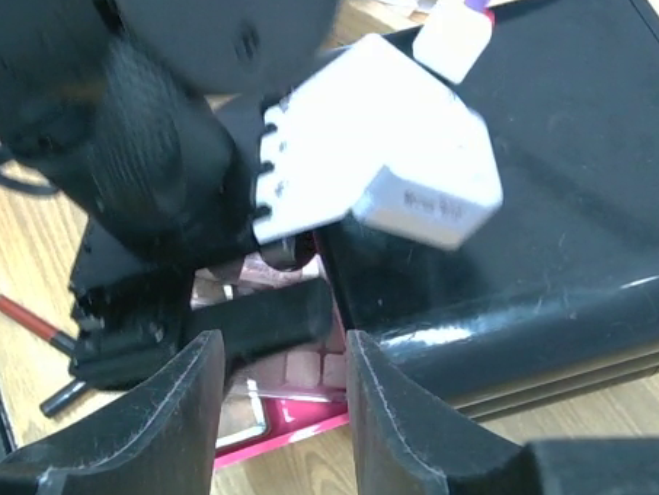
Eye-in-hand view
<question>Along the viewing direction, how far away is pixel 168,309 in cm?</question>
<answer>19.5 cm</answer>
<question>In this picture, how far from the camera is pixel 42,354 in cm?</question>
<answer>42.8 cm</answer>
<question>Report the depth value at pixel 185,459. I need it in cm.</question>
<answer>9.9 cm</answer>
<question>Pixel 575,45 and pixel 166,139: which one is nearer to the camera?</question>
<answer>pixel 166,139</answer>
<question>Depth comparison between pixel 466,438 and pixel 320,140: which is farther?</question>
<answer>pixel 320,140</answer>
